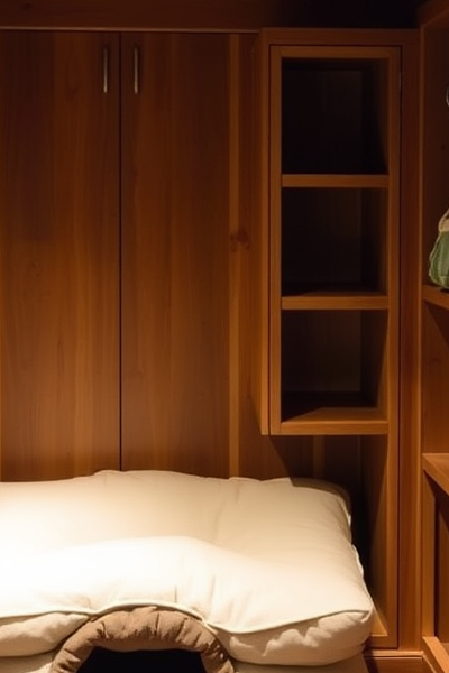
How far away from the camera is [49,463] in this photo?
3.80m

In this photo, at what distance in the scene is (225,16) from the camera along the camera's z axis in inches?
143

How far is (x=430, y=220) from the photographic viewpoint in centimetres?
327

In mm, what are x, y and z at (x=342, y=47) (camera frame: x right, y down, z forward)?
(341, -831, 3239)

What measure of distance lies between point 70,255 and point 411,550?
1428mm

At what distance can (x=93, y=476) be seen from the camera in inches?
146

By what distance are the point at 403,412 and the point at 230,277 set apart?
0.77 metres

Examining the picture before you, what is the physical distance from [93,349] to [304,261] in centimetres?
76

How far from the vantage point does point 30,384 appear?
12.4 feet

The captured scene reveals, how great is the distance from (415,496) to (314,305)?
0.65 m

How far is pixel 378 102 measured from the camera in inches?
135

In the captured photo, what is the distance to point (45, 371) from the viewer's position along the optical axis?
3769 millimetres

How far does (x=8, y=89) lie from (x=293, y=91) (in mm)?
931

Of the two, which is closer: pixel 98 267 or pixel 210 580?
pixel 210 580

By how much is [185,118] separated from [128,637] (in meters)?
1.69

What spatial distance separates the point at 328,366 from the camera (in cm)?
385

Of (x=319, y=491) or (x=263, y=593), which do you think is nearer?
(x=263, y=593)

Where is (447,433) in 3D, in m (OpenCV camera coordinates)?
(0.66, 0.28, 3.36)

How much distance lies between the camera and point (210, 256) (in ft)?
12.4

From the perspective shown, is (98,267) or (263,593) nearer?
(263,593)

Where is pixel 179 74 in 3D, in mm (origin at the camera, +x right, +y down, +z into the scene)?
(-147, -854, 3681)
